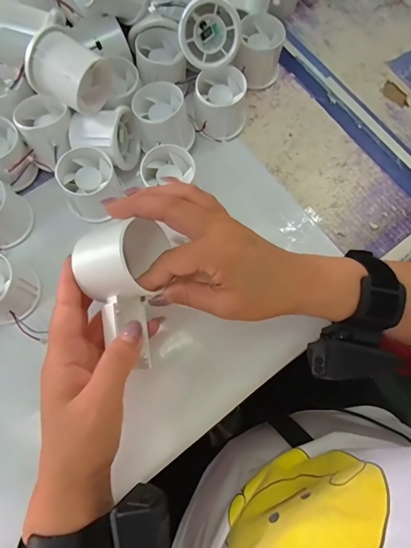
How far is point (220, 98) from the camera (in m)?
0.345
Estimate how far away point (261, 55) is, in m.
0.369
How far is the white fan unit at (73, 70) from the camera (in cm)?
31.6
